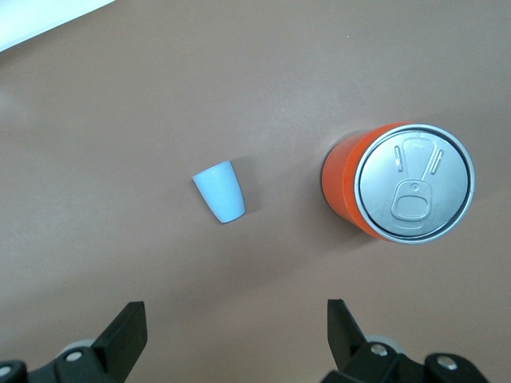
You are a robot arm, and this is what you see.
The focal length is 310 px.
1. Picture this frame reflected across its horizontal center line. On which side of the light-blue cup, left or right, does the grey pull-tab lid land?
Right
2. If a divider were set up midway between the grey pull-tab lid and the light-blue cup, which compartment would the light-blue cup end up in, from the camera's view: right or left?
Left
